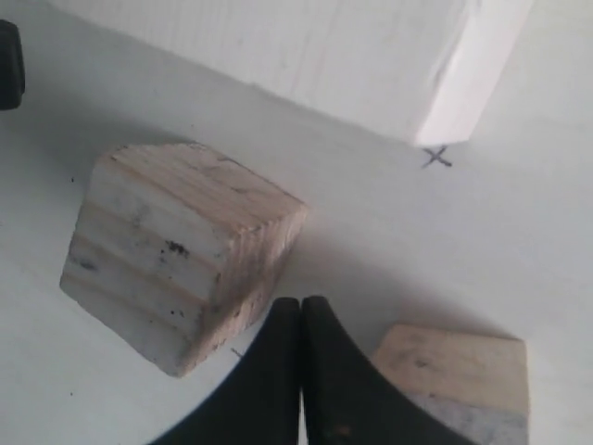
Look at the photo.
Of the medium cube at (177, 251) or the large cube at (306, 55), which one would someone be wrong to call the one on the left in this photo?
the large cube
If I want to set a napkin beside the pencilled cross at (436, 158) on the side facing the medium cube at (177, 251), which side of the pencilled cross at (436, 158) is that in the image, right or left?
left
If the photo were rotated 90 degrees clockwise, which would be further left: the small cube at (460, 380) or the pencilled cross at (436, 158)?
the small cube
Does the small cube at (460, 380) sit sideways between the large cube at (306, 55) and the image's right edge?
yes
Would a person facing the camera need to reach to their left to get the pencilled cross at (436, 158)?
yes
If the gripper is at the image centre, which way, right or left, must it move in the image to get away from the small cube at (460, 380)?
left
